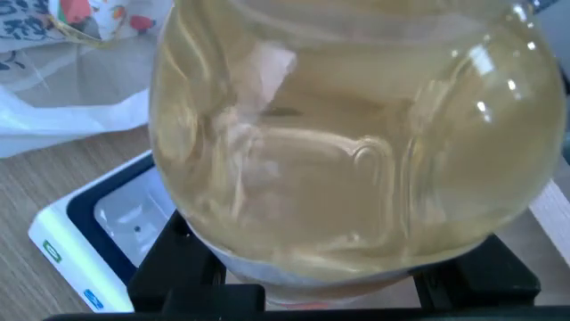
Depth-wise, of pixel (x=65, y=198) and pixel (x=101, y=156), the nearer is pixel (x=65, y=198).
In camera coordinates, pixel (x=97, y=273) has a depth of 215 mm.
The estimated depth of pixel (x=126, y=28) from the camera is 336 mm.
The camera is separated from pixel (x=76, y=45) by 306 mm.
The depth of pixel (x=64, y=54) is 299 mm.
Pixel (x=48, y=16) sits 292 mm from the camera.
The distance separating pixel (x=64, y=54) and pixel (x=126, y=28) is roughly 73 mm.
